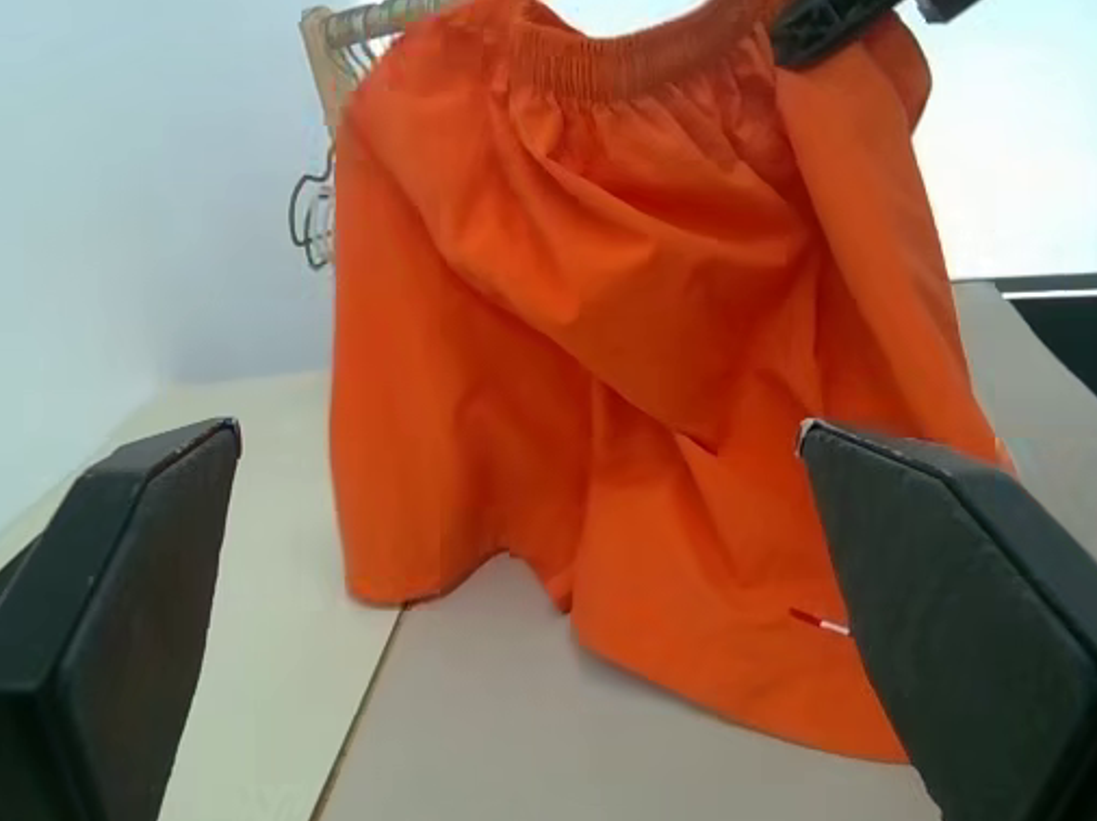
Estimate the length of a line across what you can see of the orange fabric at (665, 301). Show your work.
Real size ≈ 29.4 cm
Opposite edges: (658, 681), (671, 25)
Size in the image = √((671 − 658)² + (681 − 25)²) = 656 px
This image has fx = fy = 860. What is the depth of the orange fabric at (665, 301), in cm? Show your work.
Depth = focal length × real size ÷ size in the image = 860 × 29.4 ÷ 656 = 38.5 cm
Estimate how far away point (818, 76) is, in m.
0.368
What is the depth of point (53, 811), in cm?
6.5
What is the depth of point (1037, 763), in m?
0.065
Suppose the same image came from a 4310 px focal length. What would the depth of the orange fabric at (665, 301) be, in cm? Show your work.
Depth = focal length × real size ÷ size in the image = 4310 × 29.4 ÷ 656 = 193.2 cm
